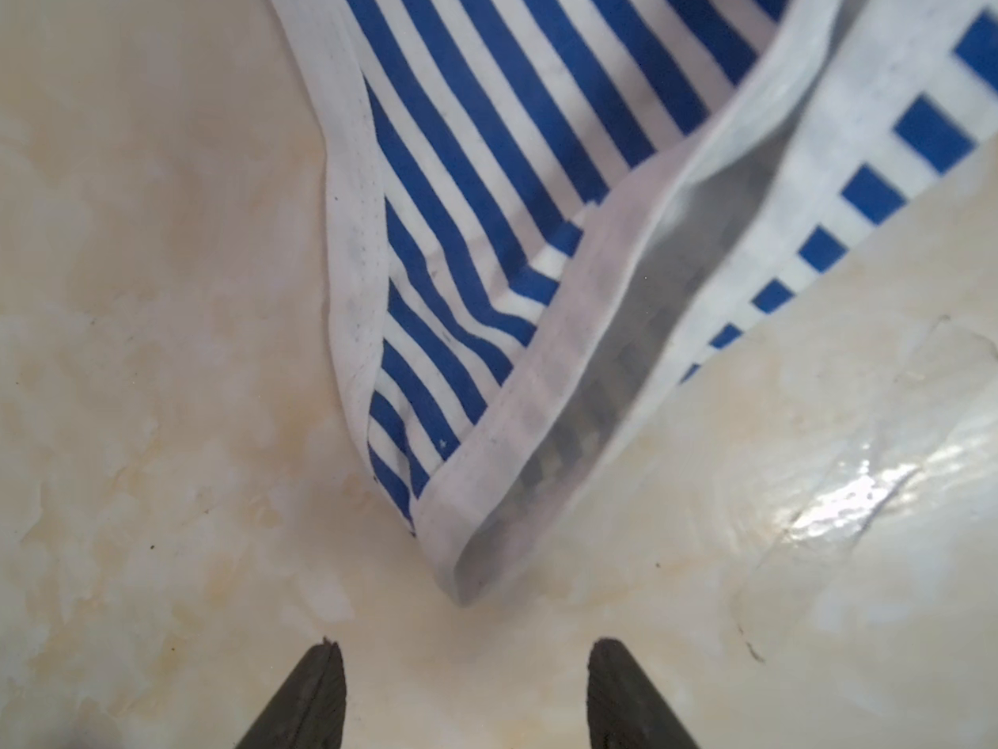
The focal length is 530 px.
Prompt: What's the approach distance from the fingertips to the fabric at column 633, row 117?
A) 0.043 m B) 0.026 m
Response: A

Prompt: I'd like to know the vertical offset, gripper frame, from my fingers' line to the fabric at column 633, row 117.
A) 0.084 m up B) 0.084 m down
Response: A

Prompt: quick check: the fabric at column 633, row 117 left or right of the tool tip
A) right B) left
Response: A

